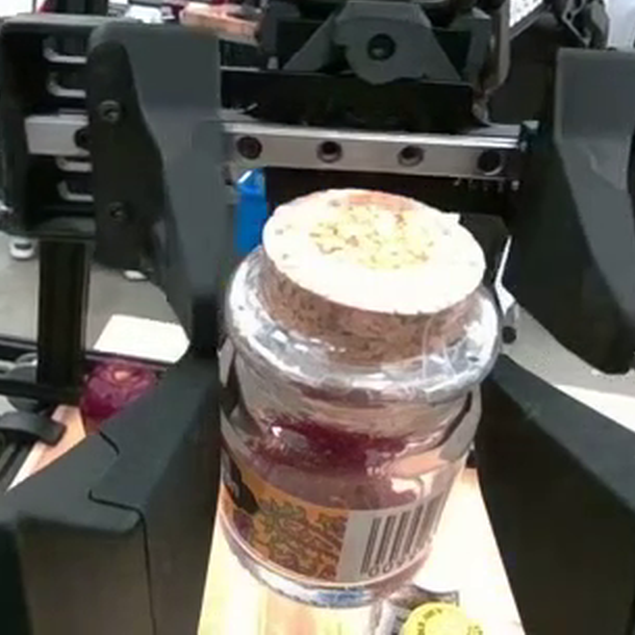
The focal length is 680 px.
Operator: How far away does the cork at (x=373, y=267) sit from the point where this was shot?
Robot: 3.6 inches
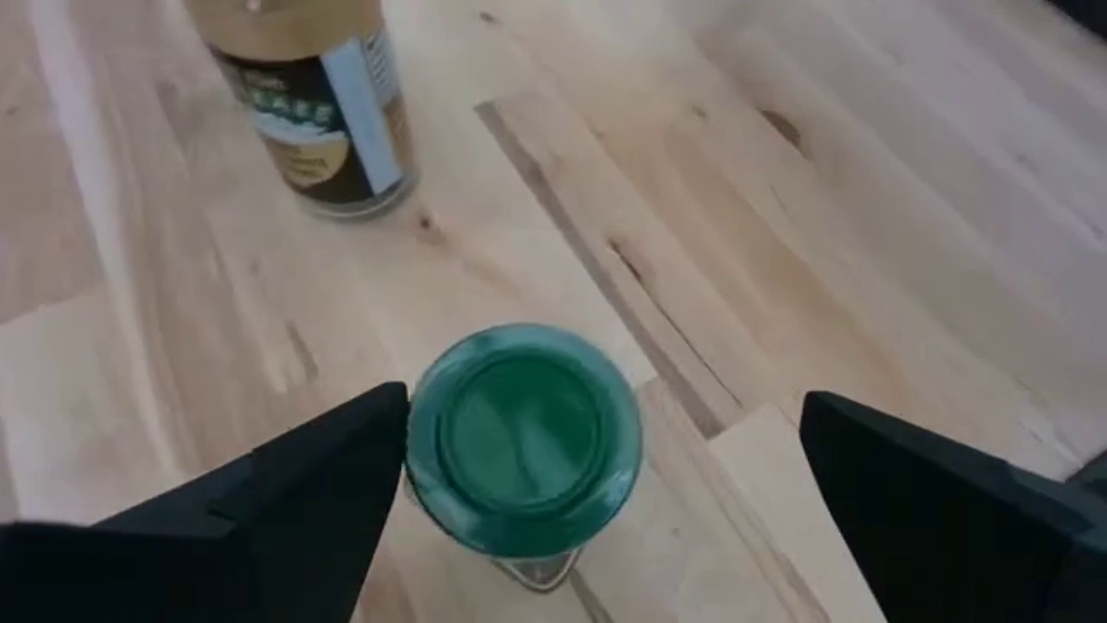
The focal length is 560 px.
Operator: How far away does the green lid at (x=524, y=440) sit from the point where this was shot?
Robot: 4.1 inches
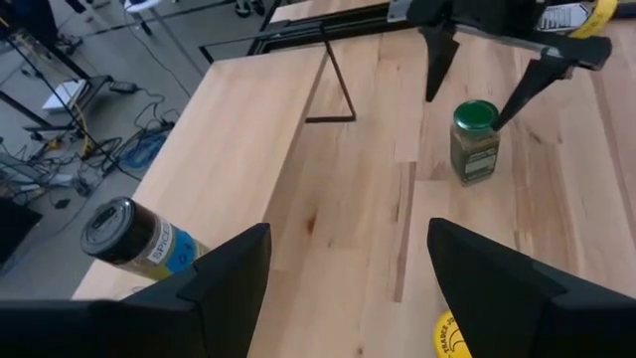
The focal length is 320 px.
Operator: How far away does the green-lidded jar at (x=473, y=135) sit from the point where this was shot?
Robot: 13.5 inches
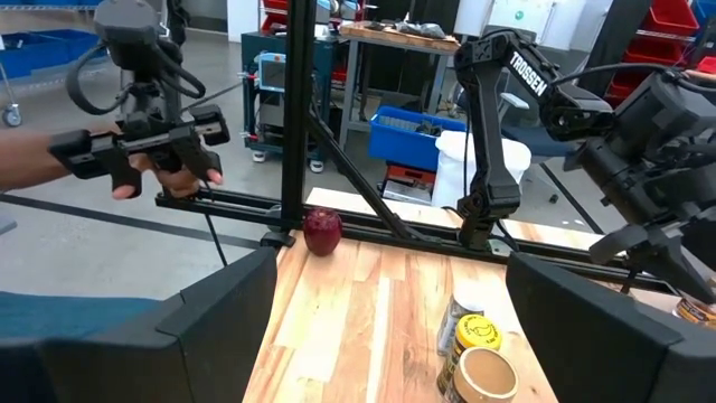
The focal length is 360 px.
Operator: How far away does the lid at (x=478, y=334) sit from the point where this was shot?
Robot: 15.8 inches
